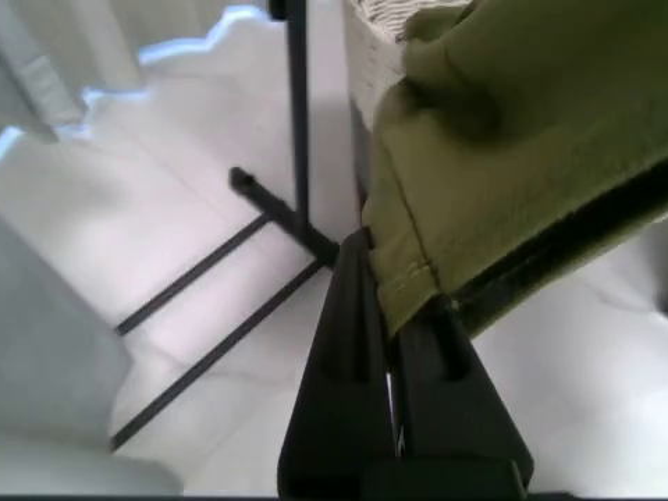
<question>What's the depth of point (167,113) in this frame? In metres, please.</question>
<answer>From the lens, point (167,113) is about 1.005m away.</answer>
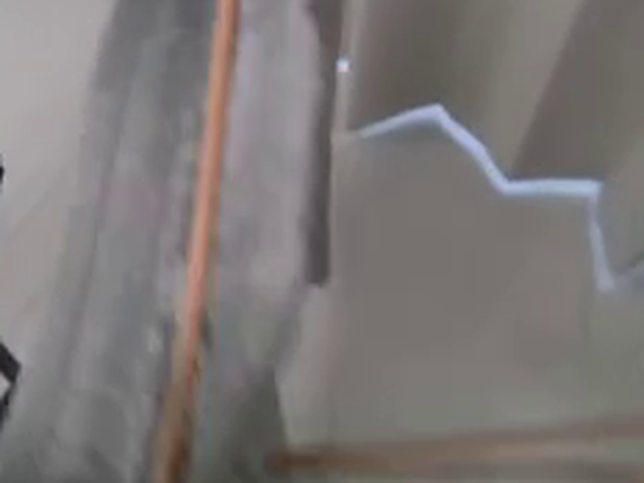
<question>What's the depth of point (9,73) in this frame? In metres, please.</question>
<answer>From the lens, point (9,73) is about 1.325m away.</answer>
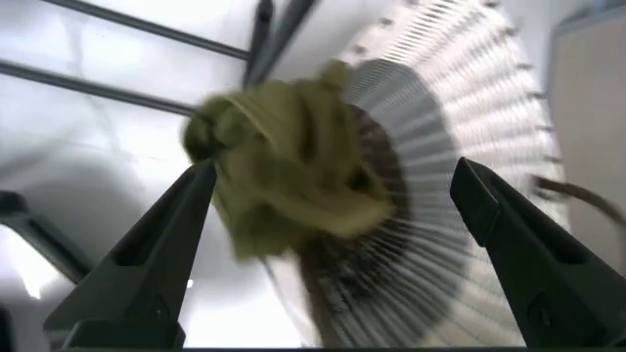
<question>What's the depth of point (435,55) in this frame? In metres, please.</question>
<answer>From the lens, point (435,55) is about 0.400m away.</answer>
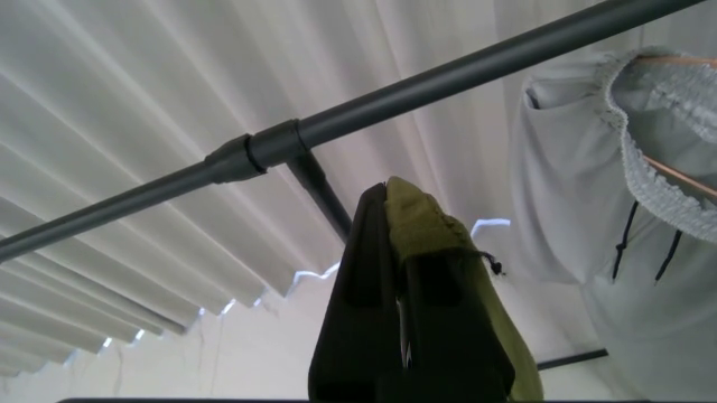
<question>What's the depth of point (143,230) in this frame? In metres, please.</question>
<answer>From the lens, point (143,230) is about 1.180m away.</answer>
